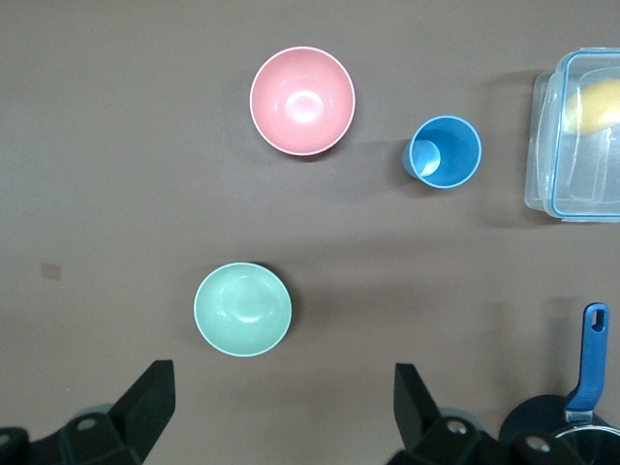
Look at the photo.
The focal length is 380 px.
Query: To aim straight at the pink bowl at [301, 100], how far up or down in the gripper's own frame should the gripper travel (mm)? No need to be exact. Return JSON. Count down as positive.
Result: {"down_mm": -202}
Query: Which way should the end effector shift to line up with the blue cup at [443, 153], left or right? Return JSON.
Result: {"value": "right"}
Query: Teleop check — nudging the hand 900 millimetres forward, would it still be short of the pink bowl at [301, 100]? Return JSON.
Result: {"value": false}
